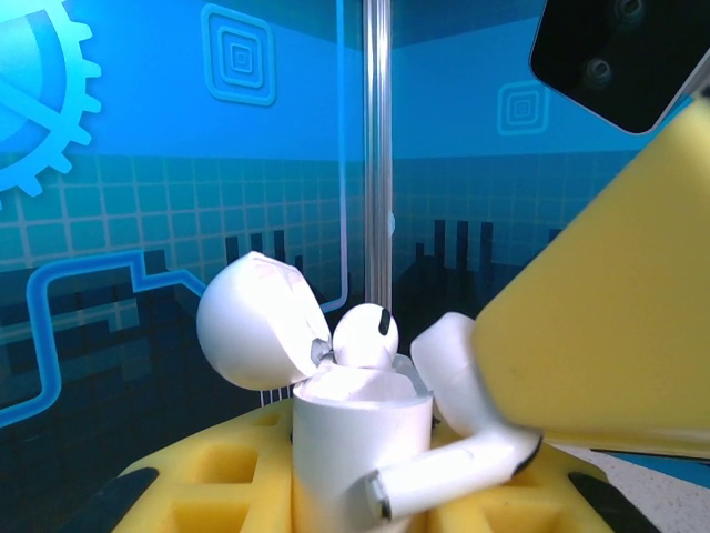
Question: Which of the white earbud at [460, 466] and the point at [204, 116] is at the greater distance from the camera? Answer in a sentence.
Answer: The point at [204, 116] is the more distant one.

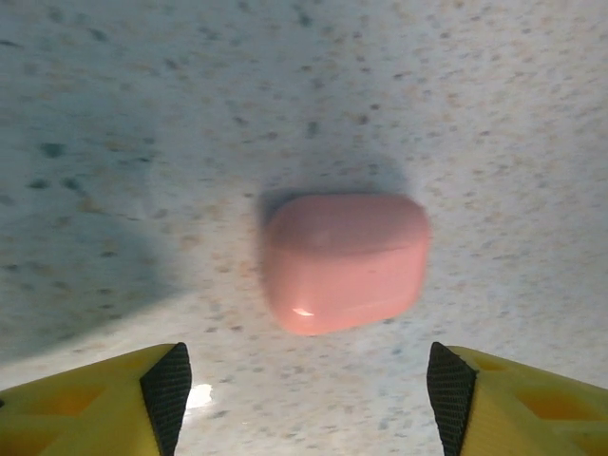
Question: Which of the point at [237, 73] and the point at [505, 199] is at the greater distance from the camera? Answer in a sentence.
Answer: The point at [505, 199] is the more distant one.

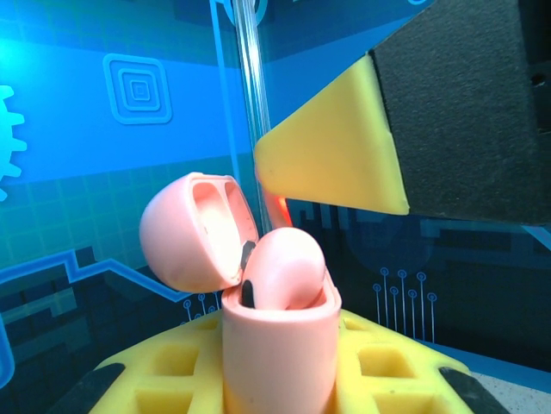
Question: Which of the point at [416, 355] and the point at [144, 42] is at the greater distance from the camera? Answer in a sentence.
Answer: The point at [144, 42] is the more distant one.

